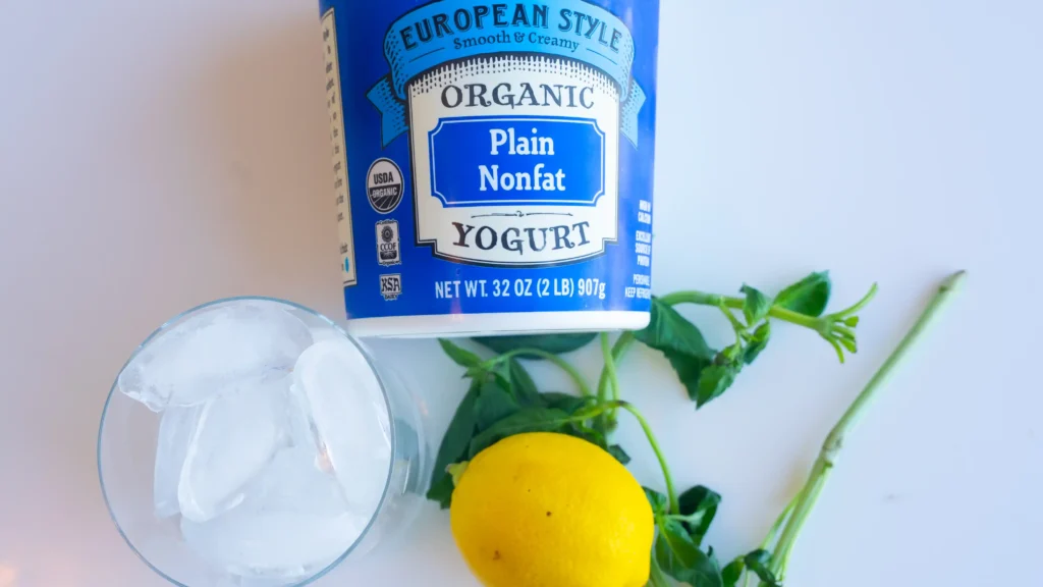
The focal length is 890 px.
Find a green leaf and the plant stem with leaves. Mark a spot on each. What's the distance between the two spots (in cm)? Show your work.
Green leaf: at (538, 342), depth: about 28.7 cm
Plant stem with leaves: at (843, 430), depth: about 28.1 cm
Difference across the image: about 10.0 cm
Depth difference = 28.7 - 28.1 = 0.6 cm
Distance = sqrt(difference across the image^2 + depth difference^2) = sqrt(10.0^2 + 0.6^2) = 10.0 cm
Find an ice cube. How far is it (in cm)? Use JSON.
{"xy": [215, 354], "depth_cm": 26.3}
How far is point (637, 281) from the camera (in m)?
0.248
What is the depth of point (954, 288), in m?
0.285
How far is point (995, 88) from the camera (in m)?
0.288
